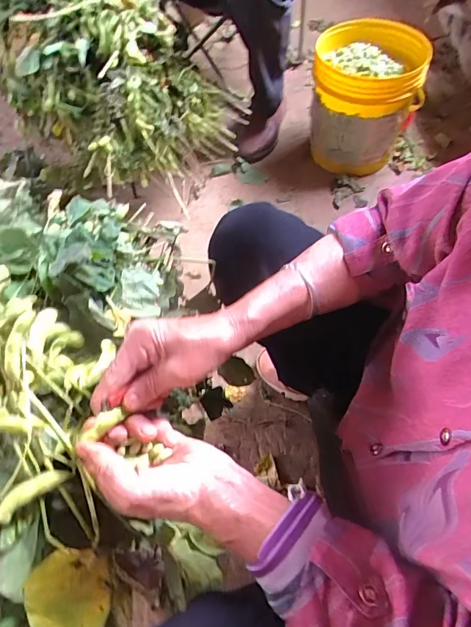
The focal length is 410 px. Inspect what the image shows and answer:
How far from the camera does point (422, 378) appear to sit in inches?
12.89

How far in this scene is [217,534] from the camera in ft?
0.95

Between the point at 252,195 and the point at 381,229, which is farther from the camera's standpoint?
the point at 252,195

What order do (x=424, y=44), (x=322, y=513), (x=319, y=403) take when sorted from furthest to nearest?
1. (x=424, y=44)
2. (x=319, y=403)
3. (x=322, y=513)

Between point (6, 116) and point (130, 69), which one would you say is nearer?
point (130, 69)

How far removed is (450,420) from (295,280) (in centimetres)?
16.7

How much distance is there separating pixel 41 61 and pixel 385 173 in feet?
2.63

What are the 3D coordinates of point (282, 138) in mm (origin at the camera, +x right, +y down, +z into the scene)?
(126, -474, 1104)

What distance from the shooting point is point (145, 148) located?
0.81m

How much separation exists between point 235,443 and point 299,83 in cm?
109.5

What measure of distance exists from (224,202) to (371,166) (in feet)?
1.27

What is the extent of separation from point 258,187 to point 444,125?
0.56m

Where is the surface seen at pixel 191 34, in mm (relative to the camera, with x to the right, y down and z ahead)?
(-128, -818, 1196)

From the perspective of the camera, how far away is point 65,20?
710 mm

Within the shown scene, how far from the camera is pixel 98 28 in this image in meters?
0.72

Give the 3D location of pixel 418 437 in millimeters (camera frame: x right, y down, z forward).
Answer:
(142, 96, 317)

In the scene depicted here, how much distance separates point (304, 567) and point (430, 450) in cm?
12.2

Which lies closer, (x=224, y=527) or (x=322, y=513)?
(x=224, y=527)

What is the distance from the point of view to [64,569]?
0.32 meters

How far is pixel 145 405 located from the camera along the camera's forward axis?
13.18 inches

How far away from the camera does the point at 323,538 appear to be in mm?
289

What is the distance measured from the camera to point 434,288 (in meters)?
0.34

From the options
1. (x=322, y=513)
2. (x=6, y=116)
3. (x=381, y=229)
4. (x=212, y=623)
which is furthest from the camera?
(x=6, y=116)
